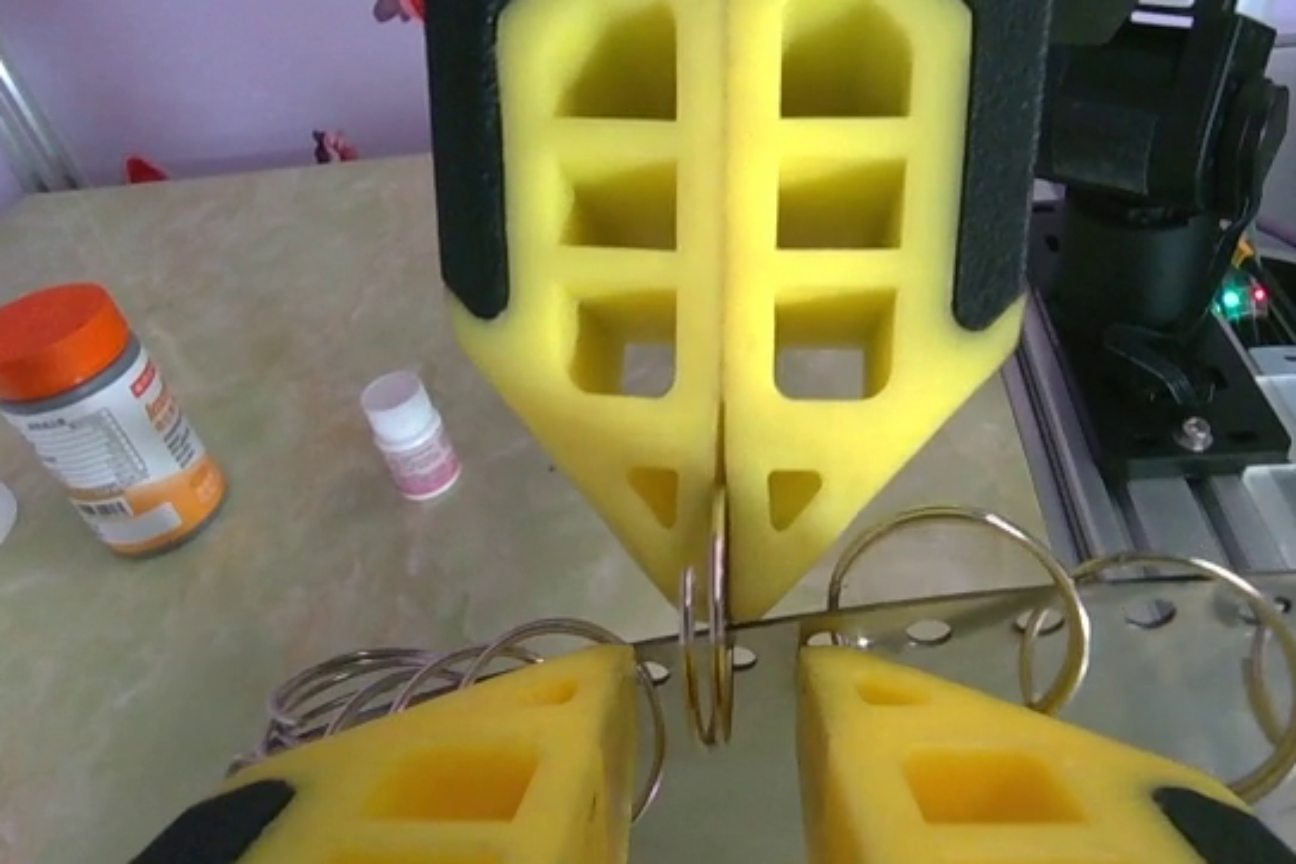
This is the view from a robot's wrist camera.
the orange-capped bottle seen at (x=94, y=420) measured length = 4.6 in
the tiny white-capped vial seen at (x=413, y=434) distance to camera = 15.1 in
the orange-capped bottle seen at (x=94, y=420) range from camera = 13.9 in
